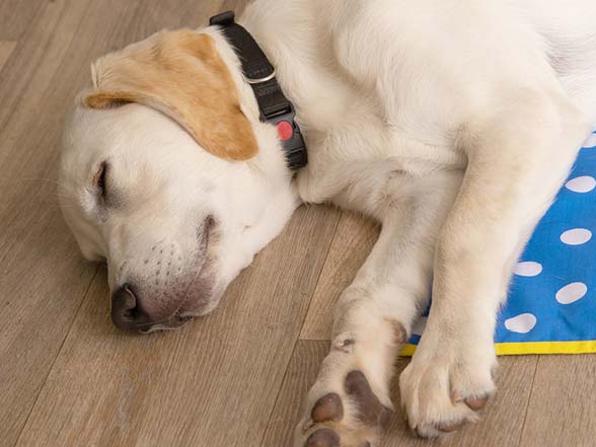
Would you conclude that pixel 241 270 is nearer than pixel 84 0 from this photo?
Yes

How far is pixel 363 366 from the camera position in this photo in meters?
2.03

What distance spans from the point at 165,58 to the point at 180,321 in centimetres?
60

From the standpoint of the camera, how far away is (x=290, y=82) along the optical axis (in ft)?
7.88

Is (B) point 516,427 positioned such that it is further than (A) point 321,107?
No

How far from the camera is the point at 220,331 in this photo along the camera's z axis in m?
2.32

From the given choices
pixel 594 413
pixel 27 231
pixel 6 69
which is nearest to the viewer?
pixel 594 413

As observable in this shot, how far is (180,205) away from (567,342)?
0.87m

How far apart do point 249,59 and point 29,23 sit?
4.53 feet

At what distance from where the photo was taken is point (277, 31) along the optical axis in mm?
2435

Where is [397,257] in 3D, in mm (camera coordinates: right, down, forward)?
(220, 76, 2259)

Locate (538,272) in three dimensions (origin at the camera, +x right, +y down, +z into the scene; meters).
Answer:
(0.51, 0.10, 2.17)

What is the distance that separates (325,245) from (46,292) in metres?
0.72

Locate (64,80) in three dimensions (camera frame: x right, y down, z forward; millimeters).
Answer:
(-737, -451, 3224)

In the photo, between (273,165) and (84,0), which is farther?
(84,0)

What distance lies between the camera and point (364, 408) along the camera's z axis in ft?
6.38

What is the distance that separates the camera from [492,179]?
215 cm

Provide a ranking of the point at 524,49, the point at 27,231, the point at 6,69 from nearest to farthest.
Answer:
the point at 524,49 → the point at 27,231 → the point at 6,69

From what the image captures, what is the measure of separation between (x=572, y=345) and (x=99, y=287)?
3.81 feet

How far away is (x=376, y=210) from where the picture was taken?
244cm

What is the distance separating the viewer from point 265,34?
8.08 ft

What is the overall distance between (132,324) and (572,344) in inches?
36.6

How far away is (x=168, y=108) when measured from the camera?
7.53 feet
